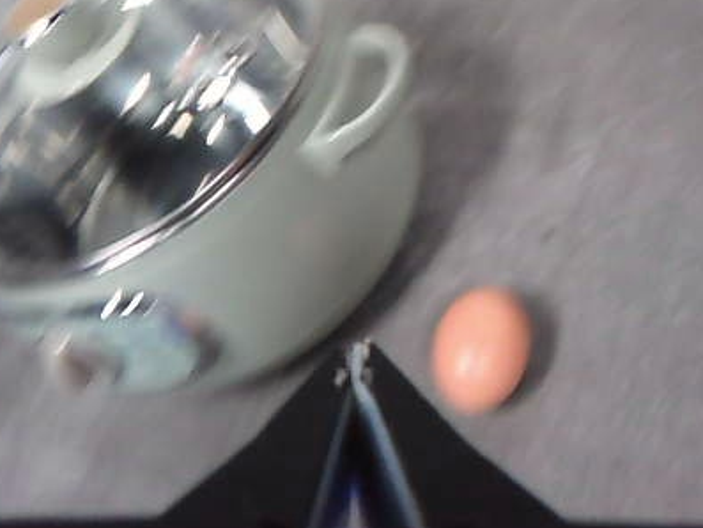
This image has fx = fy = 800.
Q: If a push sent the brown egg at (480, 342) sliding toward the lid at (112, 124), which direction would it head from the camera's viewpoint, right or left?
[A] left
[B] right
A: A
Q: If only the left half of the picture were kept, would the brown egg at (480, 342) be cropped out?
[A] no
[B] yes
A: B
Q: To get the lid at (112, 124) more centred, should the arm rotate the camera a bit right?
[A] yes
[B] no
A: B
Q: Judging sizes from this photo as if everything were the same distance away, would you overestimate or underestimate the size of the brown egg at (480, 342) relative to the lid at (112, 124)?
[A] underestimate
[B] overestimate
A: B
